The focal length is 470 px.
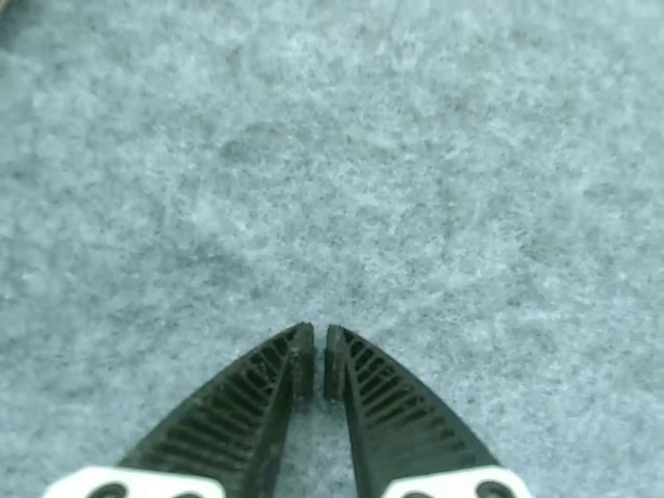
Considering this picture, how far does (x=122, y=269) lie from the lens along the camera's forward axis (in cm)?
11.4

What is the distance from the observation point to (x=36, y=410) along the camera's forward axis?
11.1 centimetres

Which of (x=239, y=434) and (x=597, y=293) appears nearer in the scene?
(x=239, y=434)

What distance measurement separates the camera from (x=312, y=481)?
11.7cm

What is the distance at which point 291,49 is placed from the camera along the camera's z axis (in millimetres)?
119

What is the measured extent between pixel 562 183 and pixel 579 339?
1.66 inches

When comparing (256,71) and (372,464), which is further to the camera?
(256,71)

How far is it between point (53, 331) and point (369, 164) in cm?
8.7

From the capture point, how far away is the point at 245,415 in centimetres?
9.0

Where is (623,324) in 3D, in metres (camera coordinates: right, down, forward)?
(0.075, 0.020, 0.127)

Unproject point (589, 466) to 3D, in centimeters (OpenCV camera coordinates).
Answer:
(6.6, 5.8, 12.5)

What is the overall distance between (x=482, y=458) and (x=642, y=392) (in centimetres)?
7.4

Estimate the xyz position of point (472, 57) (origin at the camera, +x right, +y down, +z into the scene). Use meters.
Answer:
(0.034, -0.051, 0.124)

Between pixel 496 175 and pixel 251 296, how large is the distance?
0.071 metres

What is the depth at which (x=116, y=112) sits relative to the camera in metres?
0.115

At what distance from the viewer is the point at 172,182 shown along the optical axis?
0.378 ft

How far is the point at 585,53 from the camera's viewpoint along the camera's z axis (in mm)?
128

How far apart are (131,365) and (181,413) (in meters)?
0.034

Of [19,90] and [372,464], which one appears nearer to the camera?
[372,464]

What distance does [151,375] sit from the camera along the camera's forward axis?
0.114m

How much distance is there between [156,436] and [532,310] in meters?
0.095
